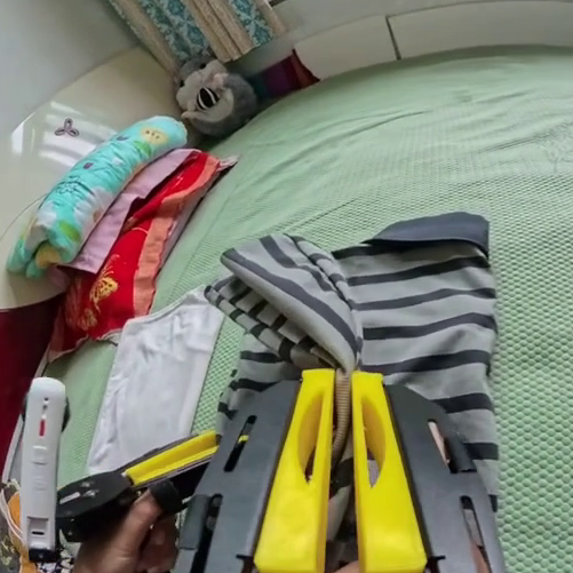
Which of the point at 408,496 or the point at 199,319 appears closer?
the point at 408,496

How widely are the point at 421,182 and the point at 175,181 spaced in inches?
26.07

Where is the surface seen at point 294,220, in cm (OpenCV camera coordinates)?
(1.1, -11.2, 55.0)

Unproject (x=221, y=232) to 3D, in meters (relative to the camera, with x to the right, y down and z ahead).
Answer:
(-0.137, -0.116, 0.691)

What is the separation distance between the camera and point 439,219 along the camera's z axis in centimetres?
31.9

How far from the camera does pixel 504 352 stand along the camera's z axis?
9.10 inches

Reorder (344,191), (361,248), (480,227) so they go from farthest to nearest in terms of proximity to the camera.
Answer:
(344,191) > (361,248) > (480,227)

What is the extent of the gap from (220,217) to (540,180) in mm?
626

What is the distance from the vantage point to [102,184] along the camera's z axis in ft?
2.338

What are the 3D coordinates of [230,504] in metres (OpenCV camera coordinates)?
(-0.015, 0.049, 0.063)

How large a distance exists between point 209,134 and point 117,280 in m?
0.878

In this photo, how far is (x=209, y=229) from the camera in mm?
741

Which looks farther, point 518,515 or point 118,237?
point 118,237

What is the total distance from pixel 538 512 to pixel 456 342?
0.151 meters

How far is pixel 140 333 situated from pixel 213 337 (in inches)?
9.17

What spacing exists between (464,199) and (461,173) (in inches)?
2.96

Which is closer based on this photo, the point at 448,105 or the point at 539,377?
the point at 539,377

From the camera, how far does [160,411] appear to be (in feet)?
1.321

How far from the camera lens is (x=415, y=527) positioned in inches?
2.00

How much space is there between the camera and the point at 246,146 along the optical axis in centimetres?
105.7

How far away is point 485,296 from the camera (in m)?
0.248

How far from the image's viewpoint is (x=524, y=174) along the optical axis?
1.214 feet

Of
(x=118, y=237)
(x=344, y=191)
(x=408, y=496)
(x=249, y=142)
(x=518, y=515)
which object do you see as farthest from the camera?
(x=249, y=142)
